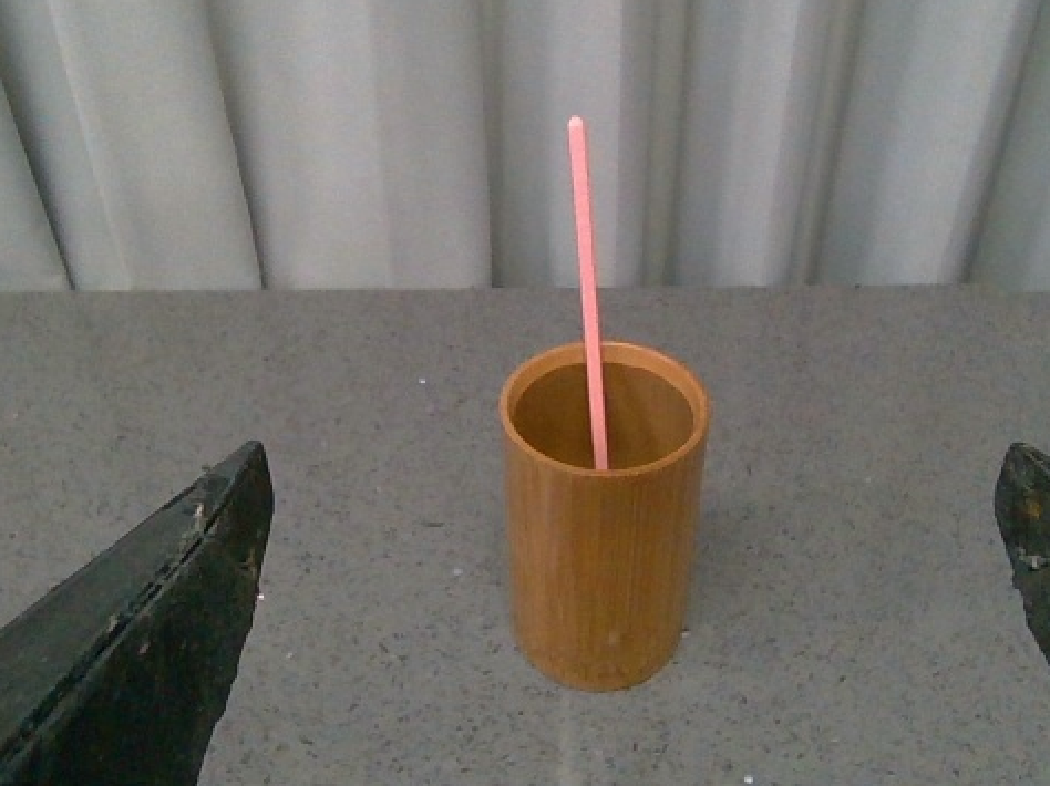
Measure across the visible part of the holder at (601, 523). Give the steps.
Actual span ≈ 7.5 cm
Edge pixels: (508, 515), (696, 515)
Span in the image = 696 − 508 = 188 px
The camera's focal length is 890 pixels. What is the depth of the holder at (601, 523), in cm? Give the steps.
Depth = focal length × actual span ÷ span in the image = 890 × 7.5 ÷ 188 = 35.5 cm
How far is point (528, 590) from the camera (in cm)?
37.1
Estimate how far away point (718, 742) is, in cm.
36.4
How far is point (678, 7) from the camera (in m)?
0.605
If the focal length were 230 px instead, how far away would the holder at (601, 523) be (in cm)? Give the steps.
Depth = focal length × actual span ÷ span in the image = 230 × 7.5 ÷ 188 = 9.2 cm
